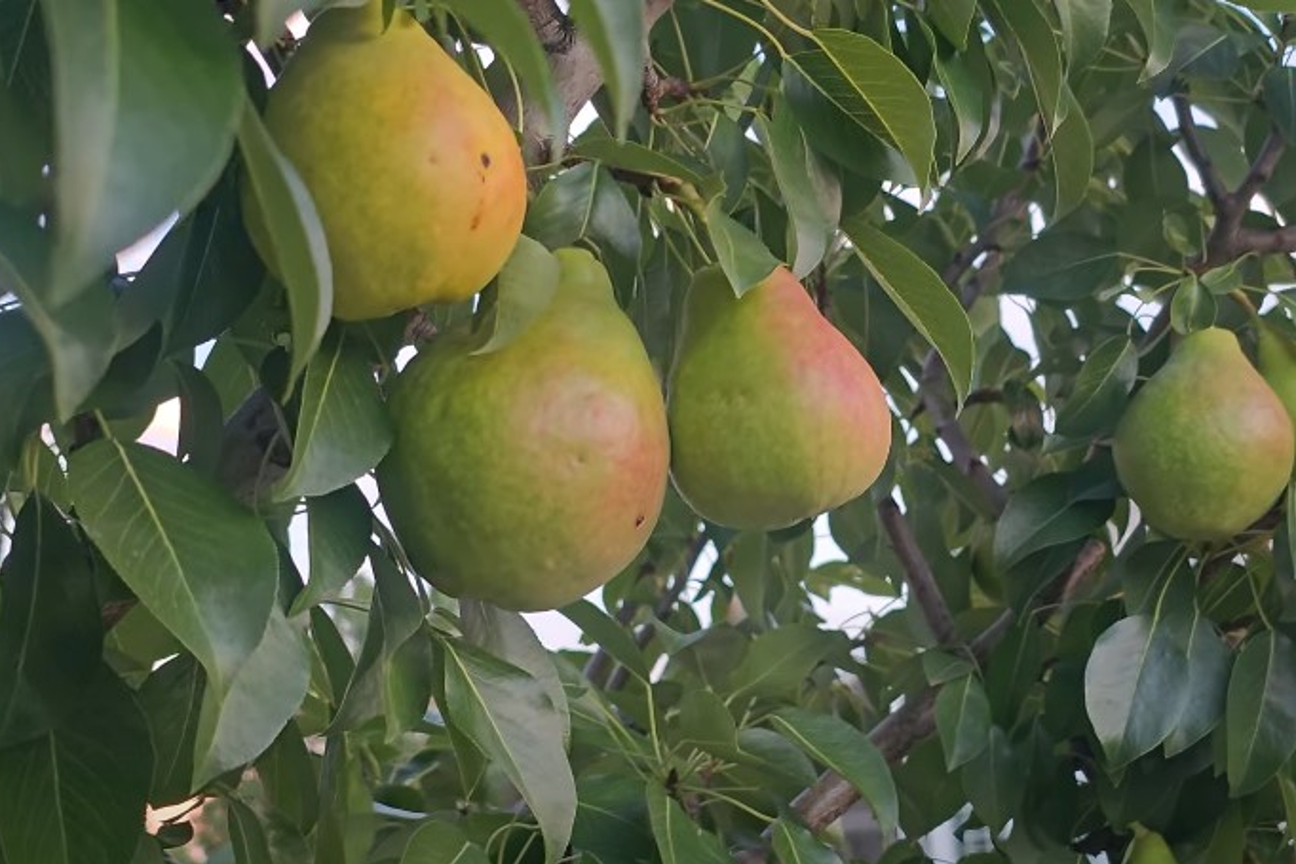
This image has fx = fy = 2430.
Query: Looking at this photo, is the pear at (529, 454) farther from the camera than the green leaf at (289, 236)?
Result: yes
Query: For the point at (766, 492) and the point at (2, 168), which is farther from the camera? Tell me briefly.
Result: The point at (766, 492) sits farther back.
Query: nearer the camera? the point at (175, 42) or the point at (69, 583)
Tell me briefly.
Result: Looks like the point at (175, 42).
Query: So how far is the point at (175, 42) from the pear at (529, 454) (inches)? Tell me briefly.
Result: Best guess: 7.8 inches.
